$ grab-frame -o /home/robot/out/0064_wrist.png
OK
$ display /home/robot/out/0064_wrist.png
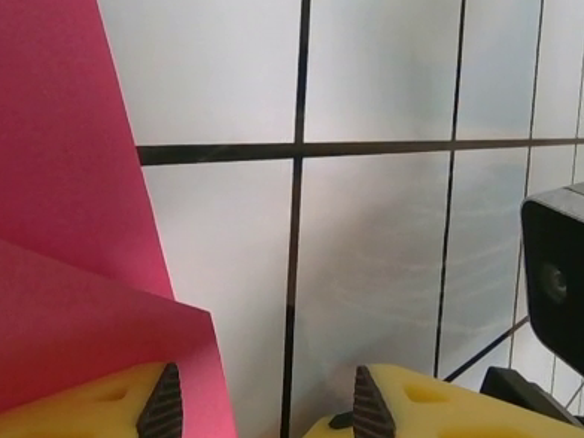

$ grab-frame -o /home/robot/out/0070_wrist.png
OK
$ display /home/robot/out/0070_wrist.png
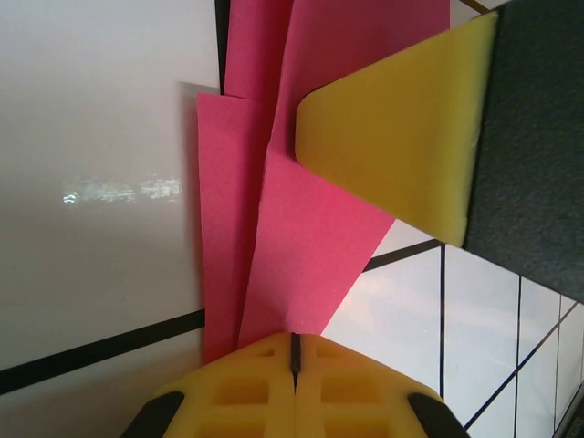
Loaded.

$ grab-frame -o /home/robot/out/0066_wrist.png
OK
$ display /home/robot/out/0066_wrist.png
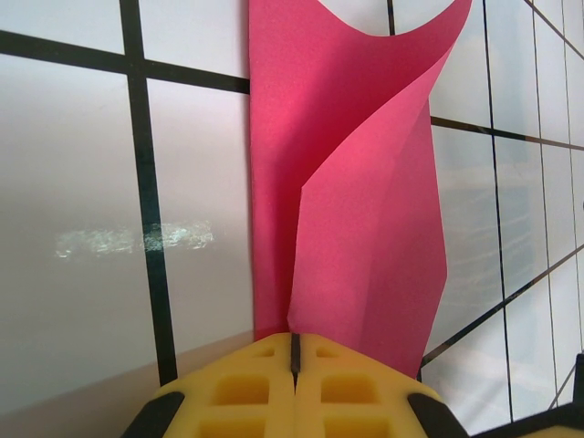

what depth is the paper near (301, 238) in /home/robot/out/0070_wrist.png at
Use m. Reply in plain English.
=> 0.094 m from the camera.
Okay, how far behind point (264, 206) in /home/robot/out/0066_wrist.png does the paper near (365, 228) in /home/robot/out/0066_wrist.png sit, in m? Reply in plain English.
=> by 0.024 m
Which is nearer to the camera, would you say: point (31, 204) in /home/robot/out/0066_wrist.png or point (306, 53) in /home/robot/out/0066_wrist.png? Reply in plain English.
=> Point (31, 204) in /home/robot/out/0066_wrist.png is closer.
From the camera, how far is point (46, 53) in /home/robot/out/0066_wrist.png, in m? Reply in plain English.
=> The camera is 0.064 m from point (46, 53) in /home/robot/out/0066_wrist.png.
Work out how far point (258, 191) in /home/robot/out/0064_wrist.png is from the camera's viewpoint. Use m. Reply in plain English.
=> About 0.142 m from the camera.
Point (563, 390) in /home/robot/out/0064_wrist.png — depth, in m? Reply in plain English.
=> Estimated at 0.450 m.
